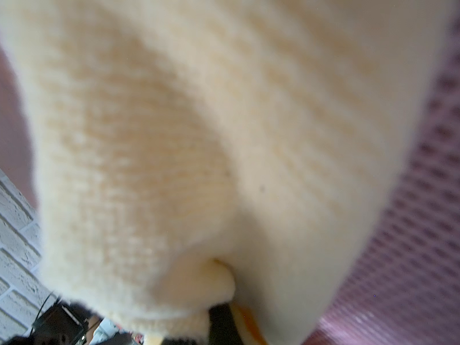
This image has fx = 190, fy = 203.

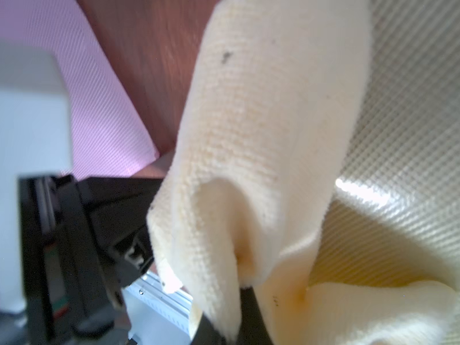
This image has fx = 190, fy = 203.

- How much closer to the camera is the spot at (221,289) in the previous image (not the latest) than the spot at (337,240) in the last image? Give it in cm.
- 5.0 cm
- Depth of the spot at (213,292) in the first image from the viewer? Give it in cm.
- approx. 7.2 cm
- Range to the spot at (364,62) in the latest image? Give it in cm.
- approx. 7.7 cm
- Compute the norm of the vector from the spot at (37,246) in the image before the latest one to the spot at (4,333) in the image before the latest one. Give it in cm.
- approx. 23.6 cm
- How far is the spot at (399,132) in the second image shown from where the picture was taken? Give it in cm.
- approx. 8.2 cm
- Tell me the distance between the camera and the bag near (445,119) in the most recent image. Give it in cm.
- approx. 7.3 cm
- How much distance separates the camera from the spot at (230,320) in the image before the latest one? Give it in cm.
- approx. 7.4 cm
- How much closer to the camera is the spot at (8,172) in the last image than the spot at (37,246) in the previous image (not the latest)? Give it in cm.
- 46.3 cm
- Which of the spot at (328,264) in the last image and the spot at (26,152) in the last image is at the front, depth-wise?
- the spot at (26,152) in the last image
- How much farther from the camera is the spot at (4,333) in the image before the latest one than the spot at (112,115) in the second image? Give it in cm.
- 31.1 cm
